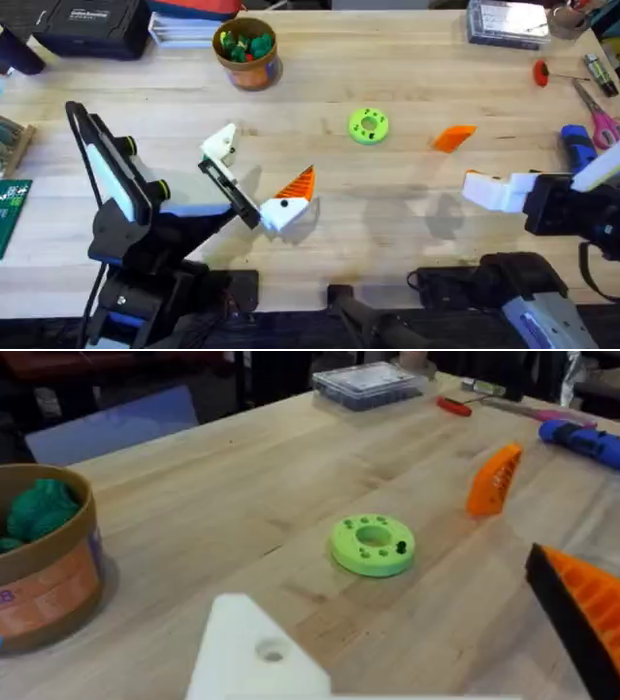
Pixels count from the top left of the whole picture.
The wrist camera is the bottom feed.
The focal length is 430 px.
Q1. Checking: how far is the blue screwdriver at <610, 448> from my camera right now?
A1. 0.642 m, roughly.

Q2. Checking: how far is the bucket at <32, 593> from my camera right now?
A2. 0.314 m, roughly.

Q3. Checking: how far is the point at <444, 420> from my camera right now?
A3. 0.780 m, roughly.

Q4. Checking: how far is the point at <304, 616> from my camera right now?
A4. 0.384 m, roughly.

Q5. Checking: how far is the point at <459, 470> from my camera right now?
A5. 0.629 m, roughly.

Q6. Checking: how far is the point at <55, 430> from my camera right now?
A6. 1.389 m, roughly.

